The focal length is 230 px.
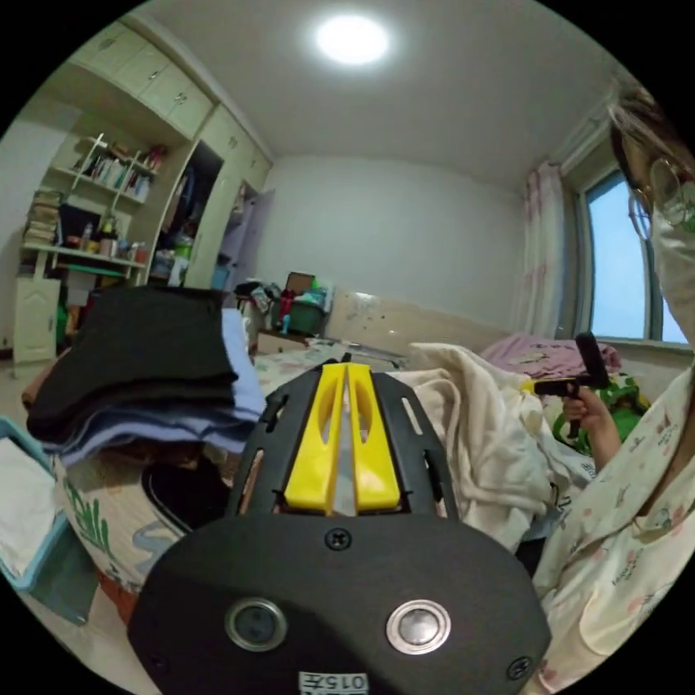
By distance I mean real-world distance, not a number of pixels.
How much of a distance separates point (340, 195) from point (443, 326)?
2.804 meters

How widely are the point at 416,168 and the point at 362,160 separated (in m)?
0.978

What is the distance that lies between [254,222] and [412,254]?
2.879 meters

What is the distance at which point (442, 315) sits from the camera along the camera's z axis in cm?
339.8

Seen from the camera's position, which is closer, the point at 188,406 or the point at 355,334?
the point at 188,406

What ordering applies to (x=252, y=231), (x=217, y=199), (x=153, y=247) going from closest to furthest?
(x=153, y=247) → (x=217, y=199) → (x=252, y=231)

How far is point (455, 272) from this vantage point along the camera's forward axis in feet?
11.054

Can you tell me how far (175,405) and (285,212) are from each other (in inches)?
170.84

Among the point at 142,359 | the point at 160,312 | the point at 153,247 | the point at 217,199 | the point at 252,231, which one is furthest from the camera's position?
the point at 252,231

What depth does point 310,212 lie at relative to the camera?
11.815 feet

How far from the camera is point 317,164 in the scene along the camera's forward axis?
11.551 ft

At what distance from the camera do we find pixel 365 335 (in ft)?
11.509

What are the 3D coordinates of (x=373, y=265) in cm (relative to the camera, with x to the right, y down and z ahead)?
(41.6, -131.5, 354.6)

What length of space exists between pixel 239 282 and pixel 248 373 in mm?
4046

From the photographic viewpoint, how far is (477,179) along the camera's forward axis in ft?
10.509

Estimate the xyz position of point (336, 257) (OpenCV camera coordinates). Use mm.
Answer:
(-182, -1463, 3609)

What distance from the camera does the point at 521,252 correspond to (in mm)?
3159

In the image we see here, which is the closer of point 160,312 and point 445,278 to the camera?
point 160,312

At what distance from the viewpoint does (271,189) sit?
364.6 cm

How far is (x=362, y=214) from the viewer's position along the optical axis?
138.23 inches

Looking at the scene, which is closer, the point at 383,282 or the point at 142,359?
the point at 142,359

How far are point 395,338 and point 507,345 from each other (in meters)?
1.673

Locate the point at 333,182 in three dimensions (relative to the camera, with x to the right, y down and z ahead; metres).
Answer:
(-0.235, -2.952, 3.515)
